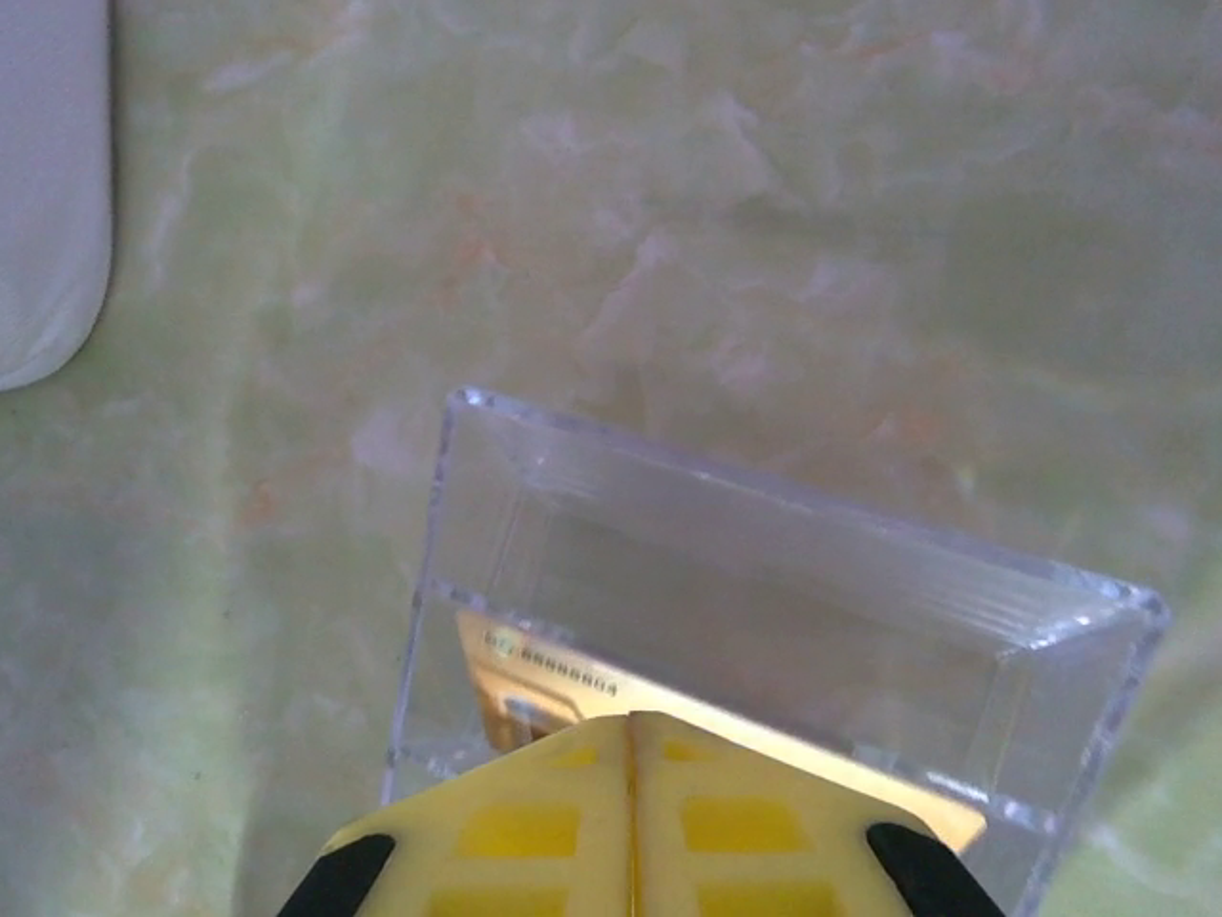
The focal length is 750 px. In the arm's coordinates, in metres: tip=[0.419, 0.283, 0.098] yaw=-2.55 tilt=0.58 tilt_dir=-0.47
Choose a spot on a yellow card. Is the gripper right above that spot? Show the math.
Yellow card: pixel (554, 692)
Spot straight below the gripper: (735, 643)
Error right in the picture ≈ -0.023 m
Error up in the picture ≈ 0.000 m
Picture right, in the arm's axes = (cos(yaw), sin(yaw)) = (cos(-2.55), sin(-2.55)) = (-0.830, -0.558)
Picture up, in the arm's axes = (-sin(yaw), cos(yaw)) = (0.558, -0.830)
Move = error right × picture right + error up × picture up = -0.023 × (-0.830, -0.558) + 0.000 × (0.558, -0.830) = (0.019, 0.013) m
Target = tip + move = (0.419, 0.283) + (0.019, 0.013) = (0.438, 0.296) m
Length of the move = √(0.019² + 0.013²) = 0.023 m
Lined up (within 0.02 m)? 0.023 ≥ 0.02, so no
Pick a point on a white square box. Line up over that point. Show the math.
White square box: pixel (48, 172)
Spot straight below the gripper: (735, 643)
Error right in the picture ≈ -0.178 m
Error up in the picture ≈ 0.127 m
Picture right, in the arm's axes = (cos(yaw), sin(yaw)) = (cos(-2.55), sin(-2.55)) = (-0.830, -0.558)
Picture up, in the arm's axes = (-sin(yaw), cos(yaw)) = (0.558, -0.830)
Move = error right × picture right + error up × picture up = -0.178 × (-0.830, -0.558) + 0.127 × (0.558, -0.830) = (0.219, -0.006) m
Target = tip + move = (0.419, 0.283) + (0.219, -0.006) = (0.638, 0.277) m
Length of the move = √(0.219² + (-0.006)²) = 0.219 m
Lined up before the move (within 0.02 m)? 0.219 ≥ 0.02, so no
